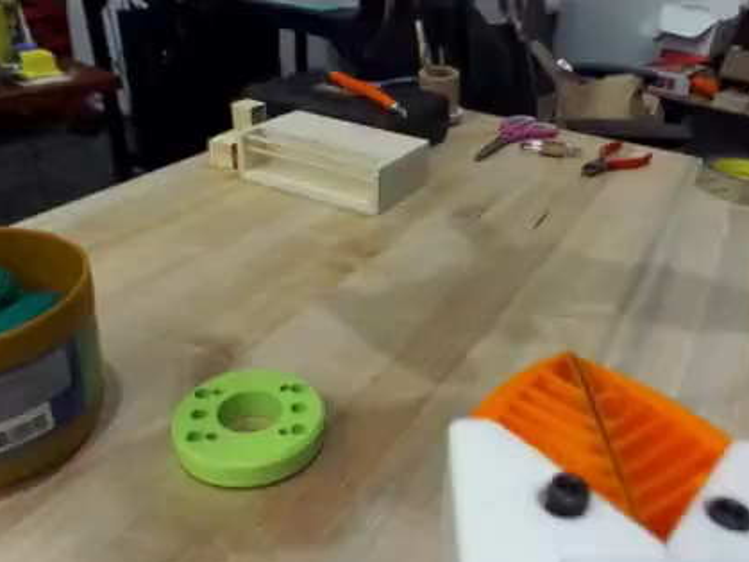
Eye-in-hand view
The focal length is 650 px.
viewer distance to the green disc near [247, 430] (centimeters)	39.6
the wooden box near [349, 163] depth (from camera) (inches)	26.6
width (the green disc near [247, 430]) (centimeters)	8.5
